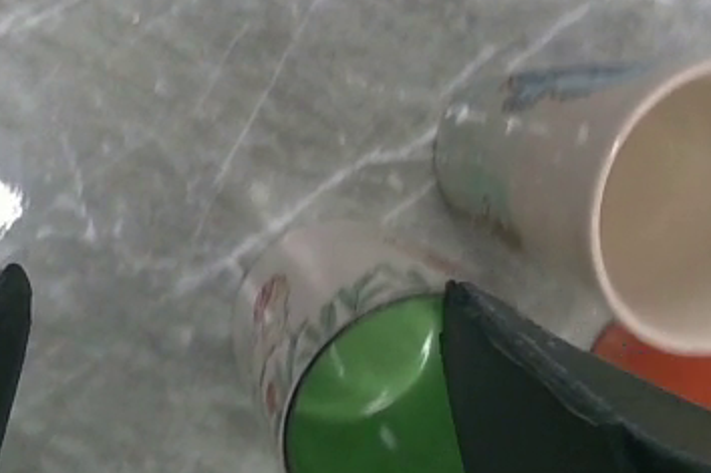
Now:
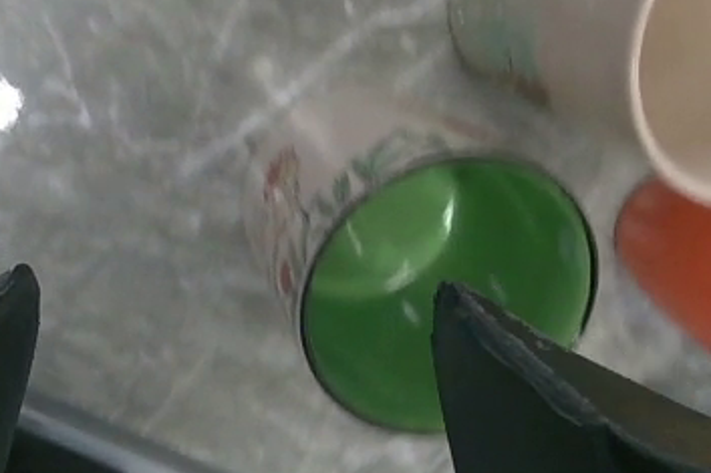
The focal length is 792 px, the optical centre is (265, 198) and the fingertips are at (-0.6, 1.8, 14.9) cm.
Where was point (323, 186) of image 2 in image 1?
[311, 311]
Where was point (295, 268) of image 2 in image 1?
[280, 388]
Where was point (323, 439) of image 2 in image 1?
out of view
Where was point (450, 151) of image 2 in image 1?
[429, 287]
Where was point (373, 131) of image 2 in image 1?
[359, 264]
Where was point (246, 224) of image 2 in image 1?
[235, 342]
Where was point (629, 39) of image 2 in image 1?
[590, 196]
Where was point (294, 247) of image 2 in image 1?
[280, 368]
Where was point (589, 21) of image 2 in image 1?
[557, 175]
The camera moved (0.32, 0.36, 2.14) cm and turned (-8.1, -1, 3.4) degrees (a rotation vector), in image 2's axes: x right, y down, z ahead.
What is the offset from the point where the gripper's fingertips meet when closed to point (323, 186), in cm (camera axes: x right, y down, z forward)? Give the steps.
Same point in image 1: (311, 311)
Lens distortion: small, but the point shifts too little to triangulate reliably
Depth by eye ≈ 25.5 cm
Right of the camera = (x - centre x) · depth / focal length = (323 - 265) · 25.5 / 792 = 1.9 cm
Down from the camera = (y - centre y) · depth / focal length = (186 - 198) · 25.5 / 792 = -0.4 cm
From the fingertips = (right, down, depth) - fingertips = (1.9, -0.4, 25.5) - (-0.6, 1.8, 14.9) = (2.5, -2.2, 10.6) cm
Would closing now pinch that exact spot? no
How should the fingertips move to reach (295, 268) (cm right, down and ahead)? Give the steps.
Same point in image 1: (280, 388)
Lens distortion: small
Corrected for the turn = (280, 388) rotated by (8.1, 1, -3.4) degrees = (301, 271)
Shift in x = 301 - 295 = 6 px, too small to triangulate
Depth by eye ≈ 24.6 cm
Right of the camera = (x - centre x) · depth / focal length = (295 - 265) · 24.6 / 792 = 0.9 cm
Down from the camera = (y - centre y) · depth / focal length = (268 - 198) · 24.6 / 792 = 2.2 cm
From the fingertips = (right, down, depth) - fingertips = (0.9, 2.2, 24.6) - (-0.6, 1.8, 14.9) = (1.5, 0.4, 9.7) cm
Would closing now pinch that exact spot? no
